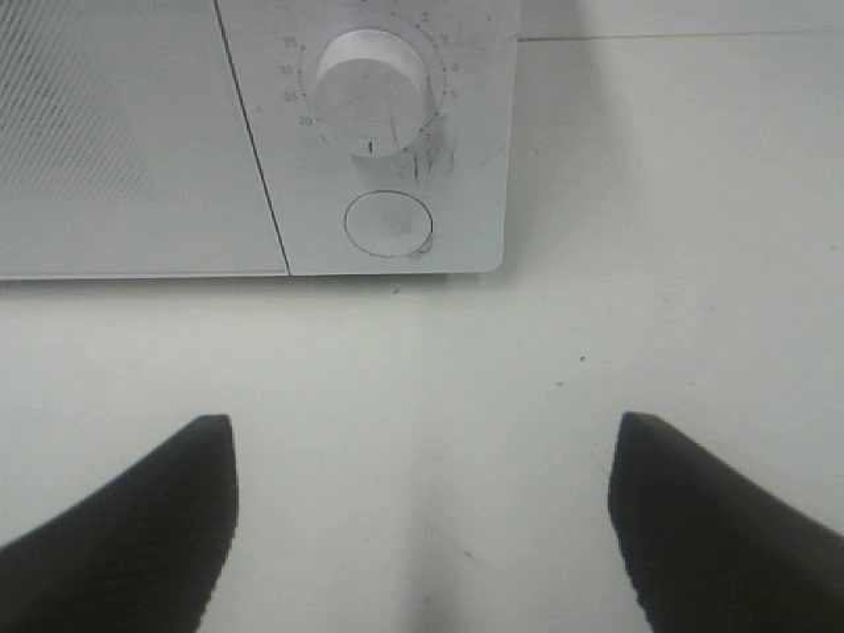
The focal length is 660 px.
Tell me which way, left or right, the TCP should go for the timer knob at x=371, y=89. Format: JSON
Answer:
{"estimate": "left"}
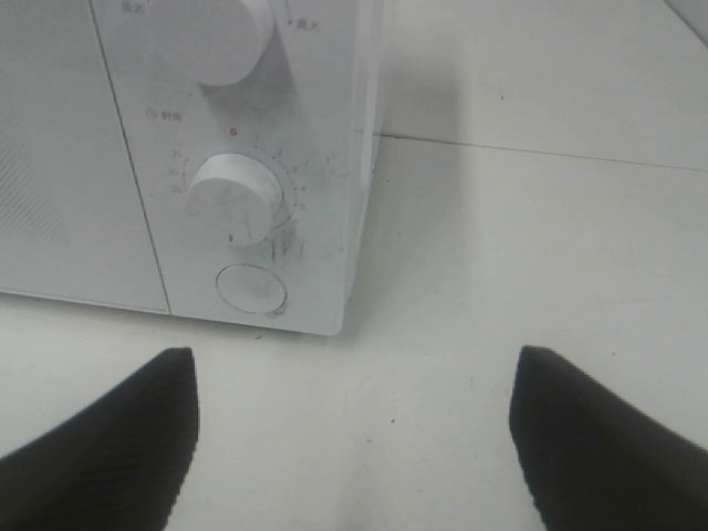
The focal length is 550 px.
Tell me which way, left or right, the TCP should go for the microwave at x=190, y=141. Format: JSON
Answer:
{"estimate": "left"}
